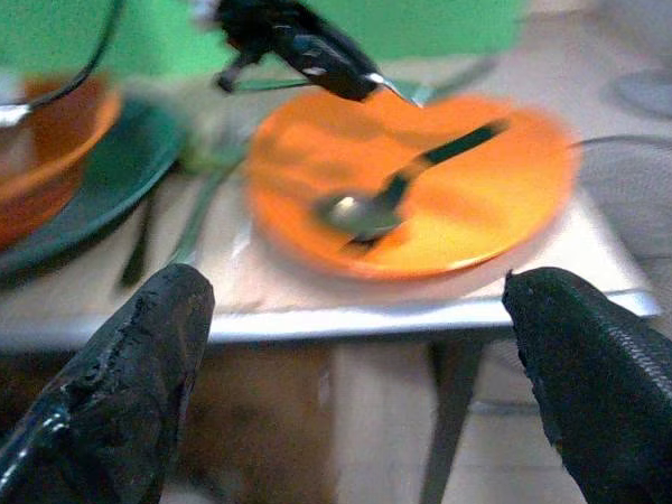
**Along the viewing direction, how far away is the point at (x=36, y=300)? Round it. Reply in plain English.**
Somewhere near 0.26m.

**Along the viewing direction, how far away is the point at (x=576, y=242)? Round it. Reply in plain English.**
Somewhere near 0.28m.

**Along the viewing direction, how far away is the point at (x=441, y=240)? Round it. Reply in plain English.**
Somewhere near 0.27m.

